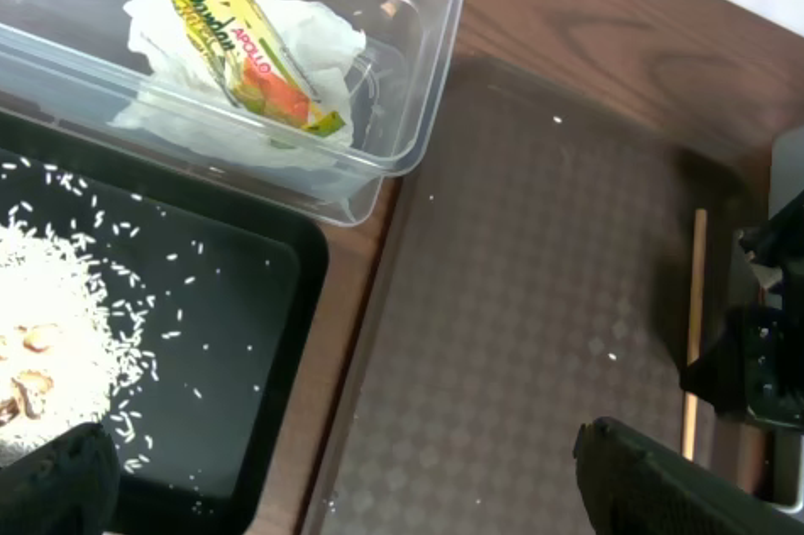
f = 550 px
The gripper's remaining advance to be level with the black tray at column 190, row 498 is 6 inches.
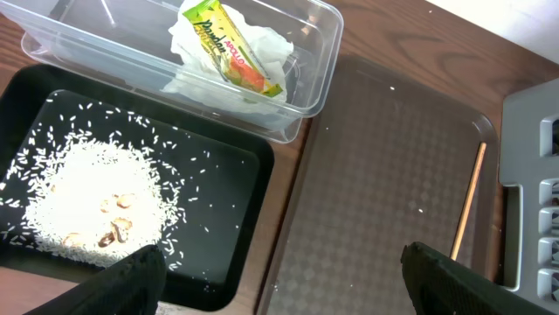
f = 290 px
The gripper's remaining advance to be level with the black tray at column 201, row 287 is 6 inches.
